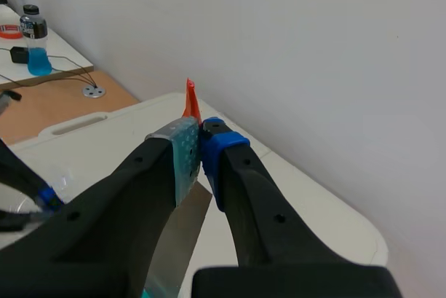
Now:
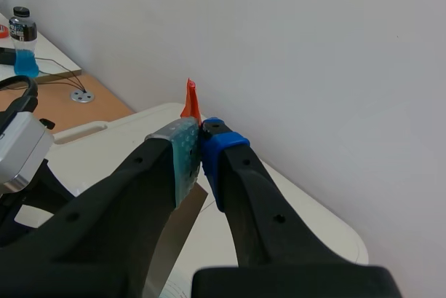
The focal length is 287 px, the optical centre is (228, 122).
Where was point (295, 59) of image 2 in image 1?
[302, 39]
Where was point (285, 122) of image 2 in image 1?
[295, 108]
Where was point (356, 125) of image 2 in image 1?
[371, 108]
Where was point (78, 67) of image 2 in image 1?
[91, 63]
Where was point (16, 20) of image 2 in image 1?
[26, 18]
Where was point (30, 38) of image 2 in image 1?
[40, 36]
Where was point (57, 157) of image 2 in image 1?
[54, 147]
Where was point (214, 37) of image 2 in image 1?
[217, 22]
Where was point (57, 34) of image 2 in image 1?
[69, 32]
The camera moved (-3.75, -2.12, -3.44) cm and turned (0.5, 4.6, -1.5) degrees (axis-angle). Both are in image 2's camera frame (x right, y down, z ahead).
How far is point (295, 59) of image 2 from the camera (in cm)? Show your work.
Same point in image 1: (302, 39)
Lens distortion: small
With the camera's turn undone = (302, 39) rotated by (-0.5, -4.6, 1.5) degrees = (280, 45)
Shift in x = 280 - 295 = -15 px
Pixels from centre = 280 - 228 = 52 px
Depth = (focal length × move right - pixels from centre × move ahead) / shift = (287 × (-3.75) - 52 × (-3.44)) / (-15) = (-1076.25 - (-178.88)) / (-15) = -897.37 / (-15) = 59.8 cm
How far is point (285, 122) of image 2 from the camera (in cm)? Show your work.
Same point in image 1: (295, 108)
Lens distortion: small
With the camera's turn undone = (295, 108) rotated by (-0.5, -4.6, 1.5) degrees = (271, 112)
Shift in x = 271 - 285 = -14 px
Pixels from centre = 271 - 228 = 43 px
Depth = (focal length × move right - pixels from centre × move ahead) / shift = (287 × (-3.75) - 43 × (-3.44)) / (-14) = (-1076.25 - (-147.92)) / (-14) = -928.33 / (-14) = 66.3 cm
